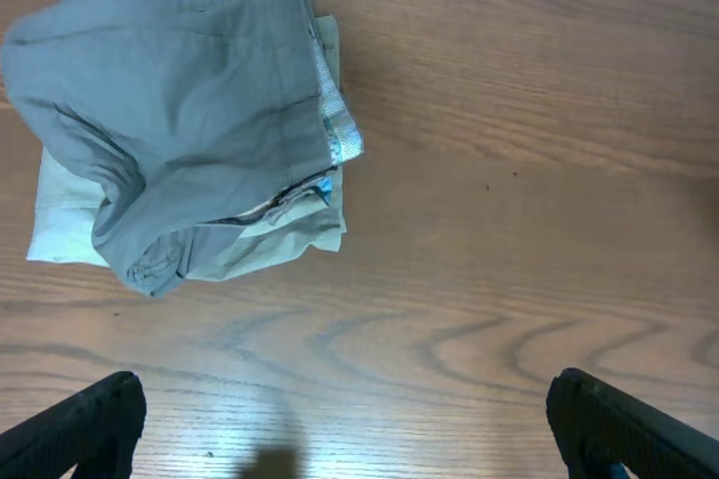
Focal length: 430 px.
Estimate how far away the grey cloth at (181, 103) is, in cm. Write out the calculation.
Actual size ≈ 24.4 cm
Edge pixels: (69, 168), (307, 32)
Size in the image = √((307 − 69)² + (168 − 32)²) = 274 px
Distance = focal length × actual size ÷ size in the image = 430 × 24.4 ÷ 274 = 38.3 cm
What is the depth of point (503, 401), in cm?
46.1
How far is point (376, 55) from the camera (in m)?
0.49
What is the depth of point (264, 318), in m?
0.44
